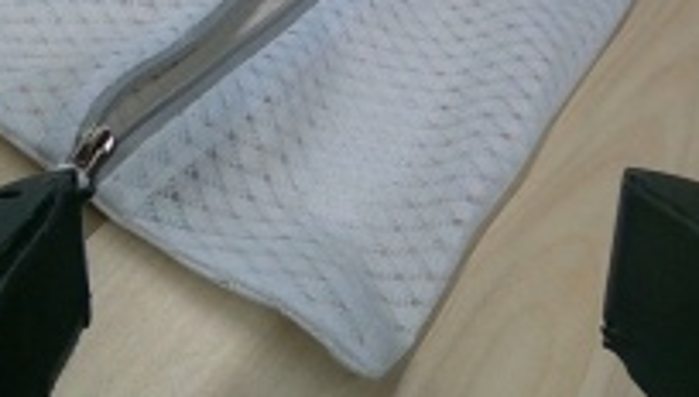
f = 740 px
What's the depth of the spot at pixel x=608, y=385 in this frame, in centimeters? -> 15.9
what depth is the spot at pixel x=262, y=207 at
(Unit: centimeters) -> 16.7
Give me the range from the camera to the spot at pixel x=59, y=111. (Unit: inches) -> 6.8
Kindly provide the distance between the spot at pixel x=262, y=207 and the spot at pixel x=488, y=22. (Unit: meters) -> 0.087
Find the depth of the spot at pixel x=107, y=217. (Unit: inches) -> 6.4
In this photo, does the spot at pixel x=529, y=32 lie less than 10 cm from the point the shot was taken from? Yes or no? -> no
